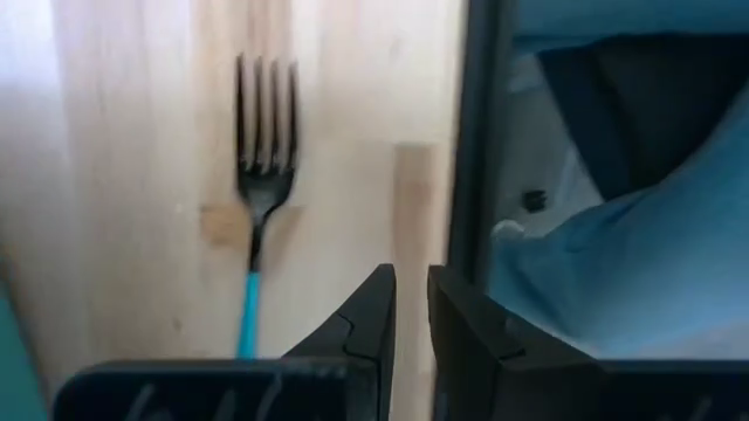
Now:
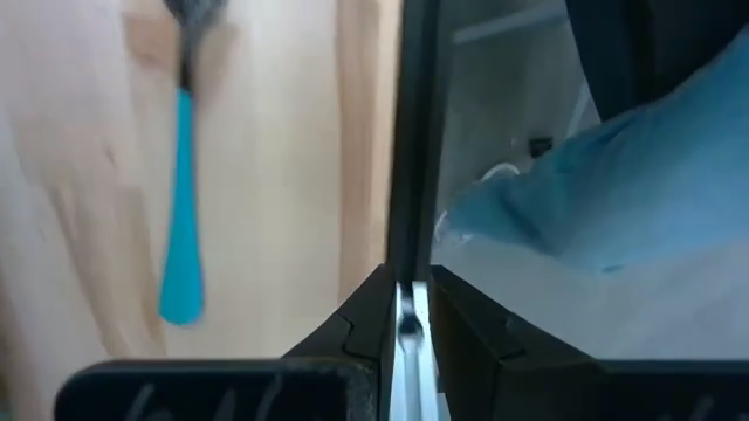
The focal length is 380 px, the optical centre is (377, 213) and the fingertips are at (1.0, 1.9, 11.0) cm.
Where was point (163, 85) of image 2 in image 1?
[232, 260]
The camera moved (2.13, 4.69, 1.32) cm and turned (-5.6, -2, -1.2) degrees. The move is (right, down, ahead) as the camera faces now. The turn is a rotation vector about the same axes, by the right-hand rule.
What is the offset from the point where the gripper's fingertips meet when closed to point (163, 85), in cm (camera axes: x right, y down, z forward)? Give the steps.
In image 1: (232, 260)
Lens distortion: small
Without the rotation = (232, 260) rotated by (5.6, 2, 1.2) degrees = (247, 219)
Parallax in y = 219 - 85 = 134 px
Pixels from centre = 219 - 213 = 6 px
Depth = (focal length × move down - pixels from centre × move ahead) / parallax = (380 × 4.69 - 6 × 1.32) / 134 = (1782.2 - 7.92) / 134 = 1774.28 / 134 = 13.2 cm
Right of the camera = (x - centre x) × depth / focal length = (163 - 377) × 13.2 / 380 = -7.4 cm
Down from the camera = (y - centre y) × depth / focal length = (85 - 213) × 13.2 / 380 = -4.4 cm
From the fingertips = (right, down, depth) - fingertips = (-7.4, -4.4, 13.2) - (1.0, 1.9, 11.0) = (-8.4, -6.3, 2.2) cm
Between the fingers? no
